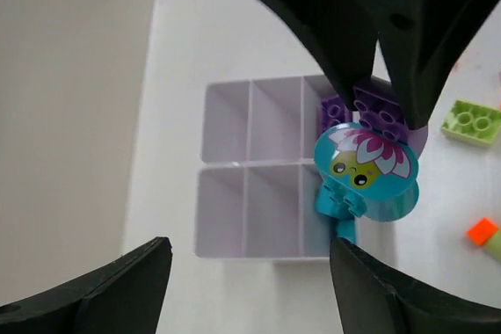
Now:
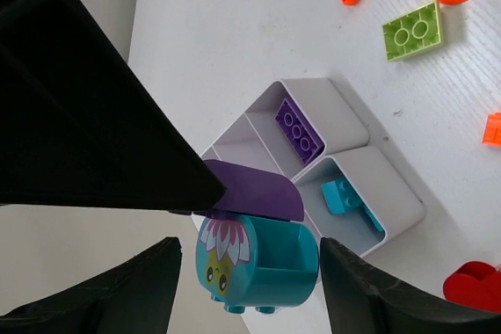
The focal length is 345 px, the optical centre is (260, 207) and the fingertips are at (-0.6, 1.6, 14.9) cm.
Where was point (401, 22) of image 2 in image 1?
[471, 108]
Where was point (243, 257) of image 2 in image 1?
[398, 172]
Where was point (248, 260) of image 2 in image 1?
[406, 177]
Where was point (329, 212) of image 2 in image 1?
[314, 207]
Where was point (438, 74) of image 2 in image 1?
[466, 164]
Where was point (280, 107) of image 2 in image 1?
[336, 97]
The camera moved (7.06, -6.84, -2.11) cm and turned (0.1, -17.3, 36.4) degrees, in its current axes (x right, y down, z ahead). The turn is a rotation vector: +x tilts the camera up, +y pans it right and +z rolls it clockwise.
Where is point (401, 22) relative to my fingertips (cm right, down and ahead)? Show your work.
Match in image 1: (471, 108)
Lens distortion: small
With the camera's turn undone = (471, 108) rotated by (-0.1, 17.3, -36.4) degrees = (505, -81)
Disparity in x = 505 - 401 = 104 px
Pixels from centre = 505 - 260 = 245 px
Depth = (focal length * move right - pixels from centre * move ahead) / disparity = (345 * 7.06 - 245 * (-2.11)) / 104 = (2435.7 - (-516.95)) / 104 = 2952.65 / 104 = 28.4 cm
Right of the camera ≈ 11.7 cm
Down from the camera ≈ -15.4 cm
From the fingertips = (right, down, depth) - fingertips = (11.7, -15.4, 28.4) - (-0.6, 1.6, 14.9) = (12.3, -17.0, 13.5) cm
Between the fingers? no
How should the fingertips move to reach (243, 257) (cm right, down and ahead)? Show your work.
Match in image 1: (398, 172)
Lens distortion: small
With the camera's turn undone = (398, 172) rotated by (-0.1, 17.3, -36.4) degrees = (471, 43)
Disparity in x = 471 - 243 = 228 px
Pixels from centre = 471 - 260 = 211 px
Depth = (focal length * move right - pixels from centre * move ahead) / disparity = (345 * 7.06 - 211 * (-2.11)) / 228 = (2435.7 - (-445.21)) / 228 = 2880.91 / 228 = 12.6 cm
Right of the camera = (x - centre x) * depth / focal length = (243 - 260) * 12.6 / 345 = -0.6 cm
Down from the camera = (y - centre y) * depth / focal length = (257 - 207) * 12.6 / 345 = 1.8 cm
From the fingertips = (right, down, depth) - fingertips = (-0.6, 1.8, 12.6) - (-0.6, 1.6, 14.9) = (0.0, 0.2, -2.3) cm
Between the fingers? maybe
